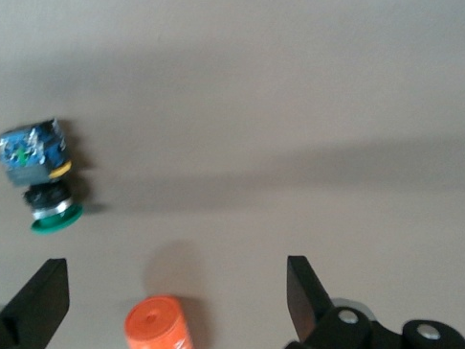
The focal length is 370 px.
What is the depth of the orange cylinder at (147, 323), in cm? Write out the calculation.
Real span ≈ 4.9 cm
Opposite edges: (124, 323), (186, 323)
Span in pixels = 186 − 124 = 62 px
Distance from the camera = focal length × real span ÷ span in pixels = 370 × 4.9 ÷ 62 = 29.2 cm
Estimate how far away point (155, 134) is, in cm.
26.1
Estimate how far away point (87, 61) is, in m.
0.25
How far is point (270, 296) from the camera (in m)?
0.29
